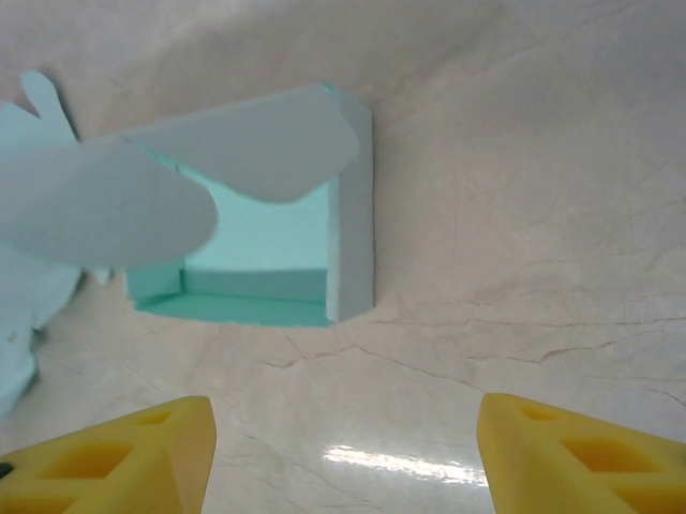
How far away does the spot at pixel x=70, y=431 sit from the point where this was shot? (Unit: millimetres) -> Around 376 millimetres.
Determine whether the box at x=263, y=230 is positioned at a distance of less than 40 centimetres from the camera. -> Yes
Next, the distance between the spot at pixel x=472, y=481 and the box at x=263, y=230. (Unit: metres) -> I'd say 0.171 metres.
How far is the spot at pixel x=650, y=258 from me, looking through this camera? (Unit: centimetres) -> Somewhere near 15.8 centimetres.
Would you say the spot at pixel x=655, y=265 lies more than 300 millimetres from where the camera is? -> No
